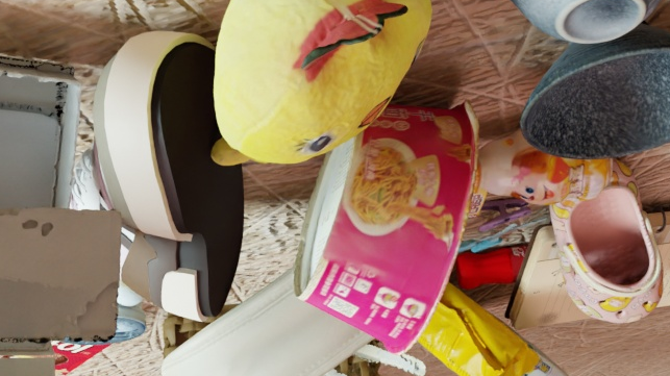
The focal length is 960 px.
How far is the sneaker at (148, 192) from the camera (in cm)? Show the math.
Edge pixels: (173, 31), (173, 314)
Real size across the line of sight ≈ 18.3 cm
Size in the image = 314 − 31 = 283 px
Distance from the camera = focal length × real size ÷ size in the image = 960 × 18.3 ÷ 283 = 62.1 cm
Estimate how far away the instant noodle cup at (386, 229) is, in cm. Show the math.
Edge pixels: (467, 103), (399, 353)
Real size across the line of sight ≈ 17.5 cm
Size in the image = √((467 − 399)² + (353 − 103)²) = 259 px
Distance from the camera = focal length × real size ÷ size in the image = 960 × 17.5 ÷ 259 = 64.9 cm
